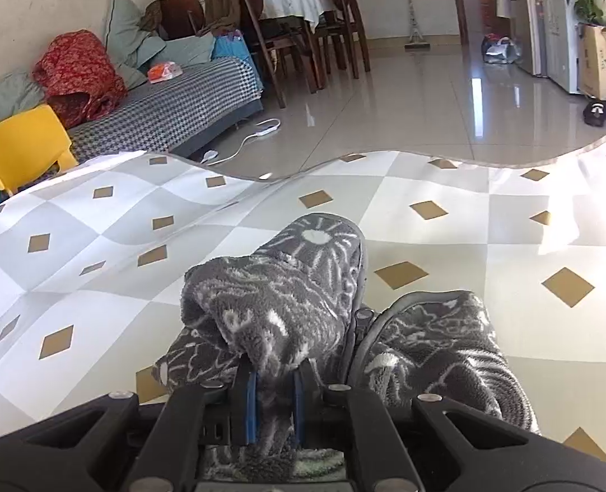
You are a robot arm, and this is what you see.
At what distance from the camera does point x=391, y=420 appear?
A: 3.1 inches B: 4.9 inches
A
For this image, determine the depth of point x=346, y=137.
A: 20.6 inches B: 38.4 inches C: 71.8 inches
C
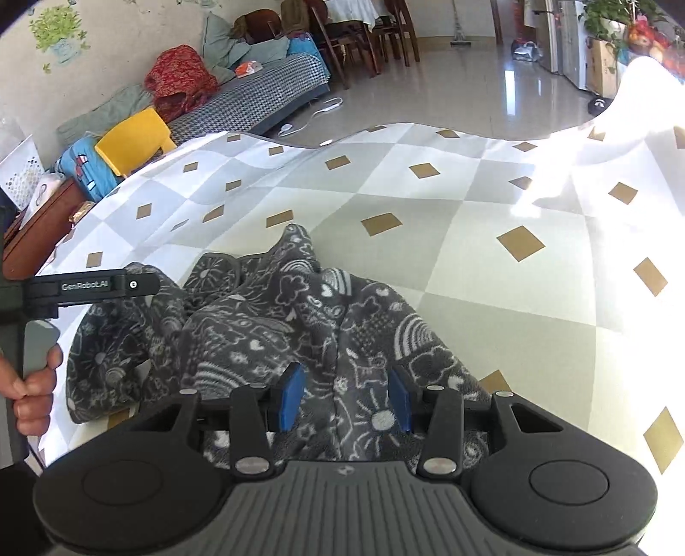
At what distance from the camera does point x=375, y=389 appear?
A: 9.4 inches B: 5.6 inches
A
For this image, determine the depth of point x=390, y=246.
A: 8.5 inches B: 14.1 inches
B
